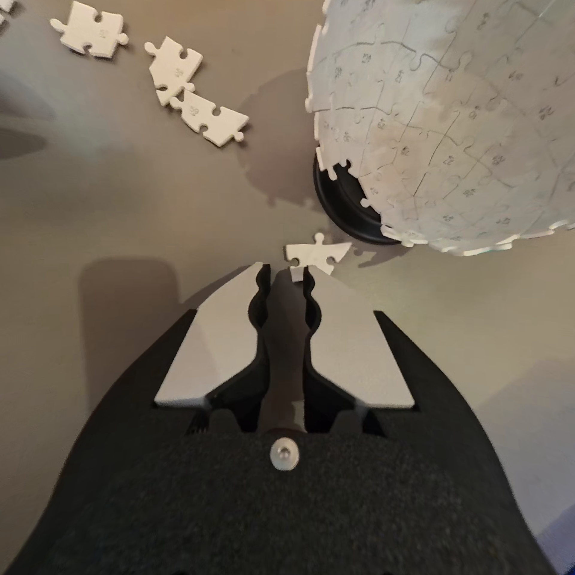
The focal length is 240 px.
[INFO] the surface at <54, 104> depth: 0.139 m
[INFO] distance camera to the ball located at <451, 124>: 0.143 m
[INFO] the surface at <195, 315> depth (from camera): 0.090 m
[INFO] camera distance difference the surface at <98, 84> vs the surface at <159, 346>: 0.065 m
